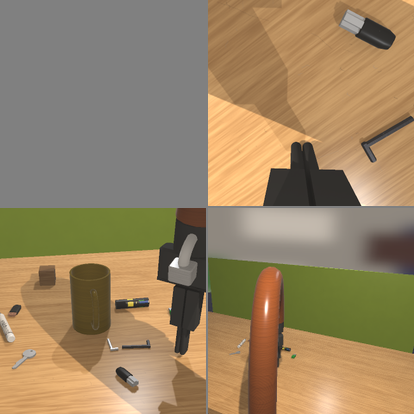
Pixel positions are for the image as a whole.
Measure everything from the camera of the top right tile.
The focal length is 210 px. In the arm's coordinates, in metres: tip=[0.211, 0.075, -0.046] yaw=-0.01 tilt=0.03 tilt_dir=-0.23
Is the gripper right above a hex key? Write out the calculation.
Hex key: pixel (383, 136)
Spot straight below the gripper: (300, 149)
Gap right in the image ≈ 0.068 m
Gap up in the image ≈ 0.015 m
Image right, in the arm's axes = (cos(yaw), sin(yaw)) = (cos(-0.01), sin(-0.01)) = (1.000, -0.010)
Image up, in the arm's axes = (-sin(yaw), cos(yaw)) = (0.010, 1.000)
Move = gap right × image right + gap up × image up = 0.068 × (1.000, -0.010) + 0.015 × (0.010, 1.000) = (0.068, 0.014) m
Target = tip + move = (0.211, 0.075) + (0.068, 0.014) = (0.279, 0.089) m
Distance to move = √(0.068² + 0.014²) = 0.069 m
Lined up (within 0.02 m)? 0.069 ≥ 0.02, so no
